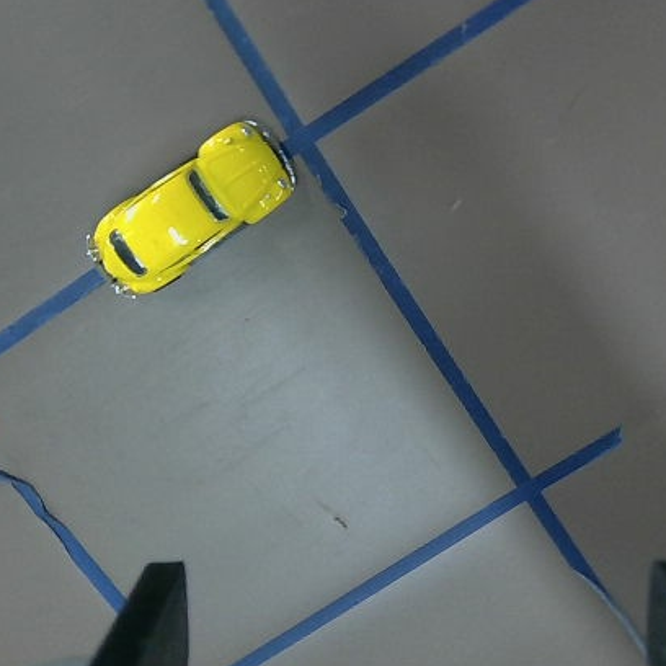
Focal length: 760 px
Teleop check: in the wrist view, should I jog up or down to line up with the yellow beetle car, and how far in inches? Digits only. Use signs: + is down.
-2.6

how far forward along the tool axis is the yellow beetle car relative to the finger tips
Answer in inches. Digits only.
8.0

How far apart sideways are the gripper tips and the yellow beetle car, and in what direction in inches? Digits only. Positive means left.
+4.4

